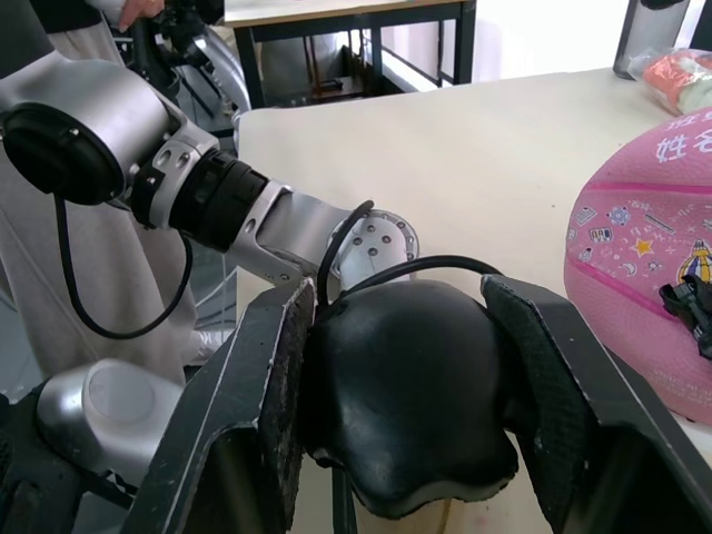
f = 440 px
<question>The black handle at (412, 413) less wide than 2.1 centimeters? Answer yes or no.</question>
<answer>no</answer>
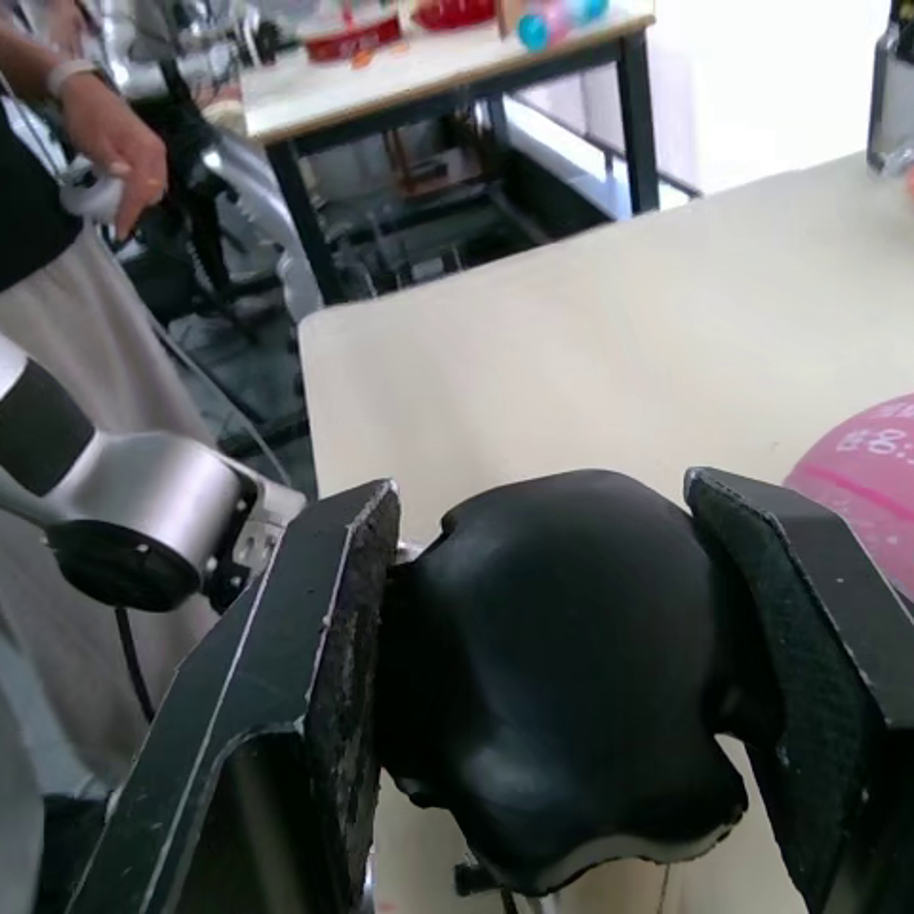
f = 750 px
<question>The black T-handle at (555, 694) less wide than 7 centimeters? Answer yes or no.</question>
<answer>yes</answer>
